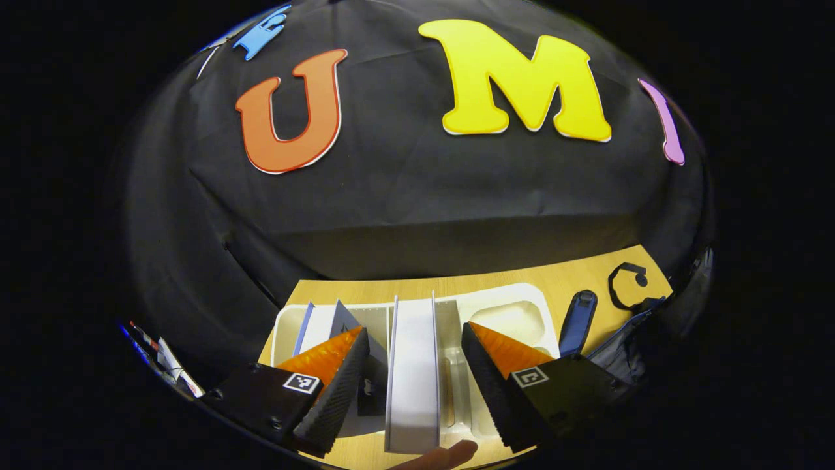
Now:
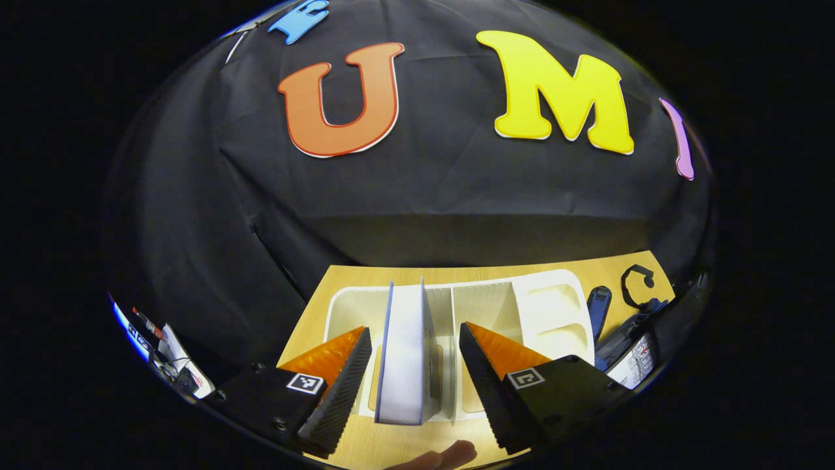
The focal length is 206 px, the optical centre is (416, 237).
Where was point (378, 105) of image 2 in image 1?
[322, 115]
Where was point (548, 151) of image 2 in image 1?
[507, 146]
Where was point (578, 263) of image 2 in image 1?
[558, 266]
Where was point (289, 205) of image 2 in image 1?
[253, 222]
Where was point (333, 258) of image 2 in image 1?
[302, 273]
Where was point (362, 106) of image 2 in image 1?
[307, 118]
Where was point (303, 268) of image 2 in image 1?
[276, 283]
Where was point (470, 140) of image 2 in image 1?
[417, 142]
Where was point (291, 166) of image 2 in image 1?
[251, 184]
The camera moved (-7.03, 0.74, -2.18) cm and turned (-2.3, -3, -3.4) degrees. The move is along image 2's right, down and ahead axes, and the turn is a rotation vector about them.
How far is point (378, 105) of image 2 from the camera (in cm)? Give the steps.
Same point in image 1: (322, 115)
Lens distortion: too large to triangulate
Estimated depth: about 30.6 cm
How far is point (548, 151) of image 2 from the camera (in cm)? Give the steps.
Same point in image 1: (507, 146)
Lens distortion: too large to triangulate
Estimated depth: about 31.5 cm
